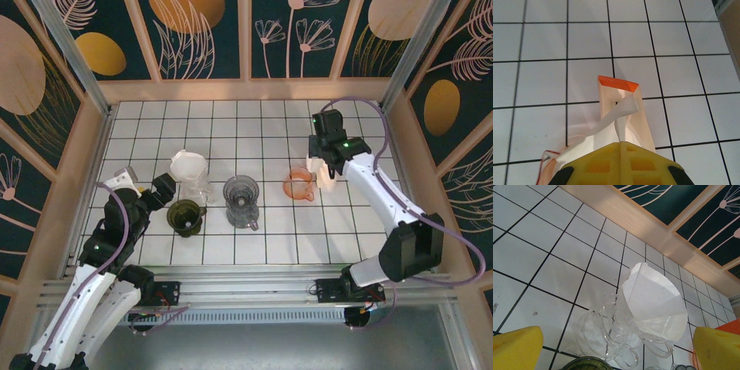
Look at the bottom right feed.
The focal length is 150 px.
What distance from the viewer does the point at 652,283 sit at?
0.742ft

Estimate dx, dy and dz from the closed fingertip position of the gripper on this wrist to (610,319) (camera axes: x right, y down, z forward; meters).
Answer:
(-0.015, 0.066, 0.271)

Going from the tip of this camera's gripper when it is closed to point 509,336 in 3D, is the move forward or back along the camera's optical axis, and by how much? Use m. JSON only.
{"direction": "back", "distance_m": 0.018}

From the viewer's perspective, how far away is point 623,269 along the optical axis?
49.5 cm

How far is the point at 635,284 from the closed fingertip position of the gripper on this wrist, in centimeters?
14.4

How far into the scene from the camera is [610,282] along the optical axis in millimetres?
429

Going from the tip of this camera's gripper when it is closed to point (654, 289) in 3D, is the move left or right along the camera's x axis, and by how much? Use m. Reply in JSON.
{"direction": "right", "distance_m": 0.057}

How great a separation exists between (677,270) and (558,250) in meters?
0.530

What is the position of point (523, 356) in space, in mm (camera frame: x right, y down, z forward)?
(-47, 40, 77)

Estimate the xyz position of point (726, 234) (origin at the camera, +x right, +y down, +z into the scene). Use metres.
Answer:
(0.433, -0.172, 0.591)

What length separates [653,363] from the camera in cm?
36.6

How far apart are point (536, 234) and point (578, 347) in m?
0.289

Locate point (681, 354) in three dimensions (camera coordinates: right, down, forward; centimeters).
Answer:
(18.8, 21.8, 43.3)

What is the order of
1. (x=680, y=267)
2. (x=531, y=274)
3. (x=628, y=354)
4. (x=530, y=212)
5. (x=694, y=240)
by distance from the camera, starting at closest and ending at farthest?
(x=531, y=274) < (x=628, y=354) < (x=530, y=212) < (x=694, y=240) < (x=680, y=267)

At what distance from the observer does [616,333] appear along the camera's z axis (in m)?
0.355

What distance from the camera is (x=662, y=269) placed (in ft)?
2.048

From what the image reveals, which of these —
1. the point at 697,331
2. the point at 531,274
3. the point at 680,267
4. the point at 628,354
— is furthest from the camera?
the point at 680,267

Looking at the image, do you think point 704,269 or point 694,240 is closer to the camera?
point 694,240

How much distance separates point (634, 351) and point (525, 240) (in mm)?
366

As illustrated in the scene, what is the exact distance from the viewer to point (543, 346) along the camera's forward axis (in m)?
0.264

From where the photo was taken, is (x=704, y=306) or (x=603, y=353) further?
(x=704, y=306)

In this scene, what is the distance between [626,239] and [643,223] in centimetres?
9.3

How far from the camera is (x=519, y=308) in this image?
0.275m

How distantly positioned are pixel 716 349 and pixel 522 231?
1.388 feet

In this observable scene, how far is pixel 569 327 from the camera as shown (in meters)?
0.306

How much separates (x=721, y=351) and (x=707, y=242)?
0.674 metres

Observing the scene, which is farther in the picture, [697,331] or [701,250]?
[701,250]
